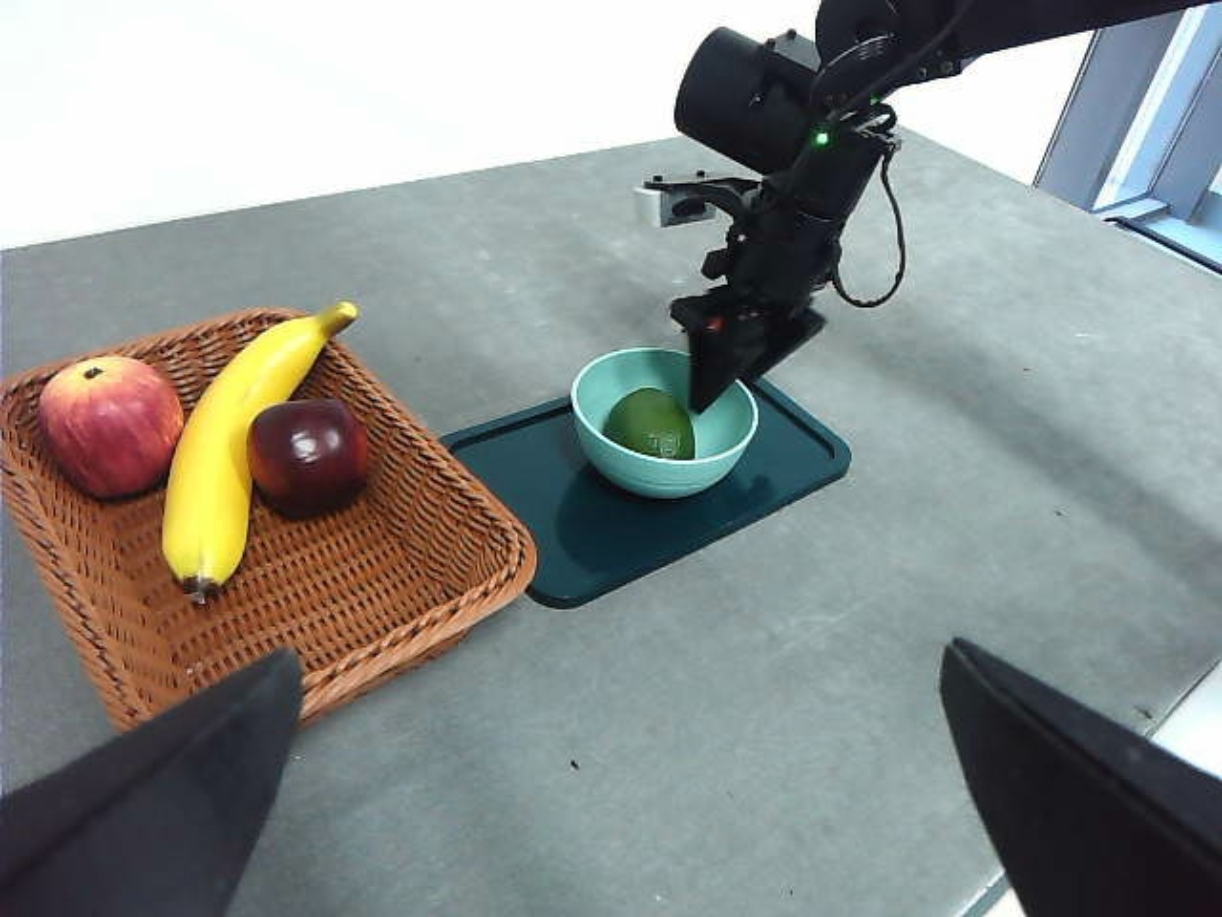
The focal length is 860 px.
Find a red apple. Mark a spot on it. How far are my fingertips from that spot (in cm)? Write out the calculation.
Where the fingertips would meet: at (632, 667), depth: about 12.3 cm
Red apple: at (107, 423), depth: about 46.5 cm
Forward = object depth - fingertip depth = 46.5 - 12.3 = 34.2 cm
Right of the fingertips: about -27.7 cm
Down from the fingertips: about -4.9 cm
Straight-line distance = sqrt(forward^2 + right^2 + down^2) = sqrt(34.2^2 + (-27.7)^2 + (-4.9)^2) = 44.3 cm
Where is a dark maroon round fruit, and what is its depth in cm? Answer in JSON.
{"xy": [308, 457], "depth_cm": 47.4}
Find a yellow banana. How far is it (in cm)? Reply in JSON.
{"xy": [235, 453], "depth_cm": 48.8}
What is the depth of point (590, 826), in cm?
40.1
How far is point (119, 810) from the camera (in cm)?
8.4
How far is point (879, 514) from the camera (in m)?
0.588
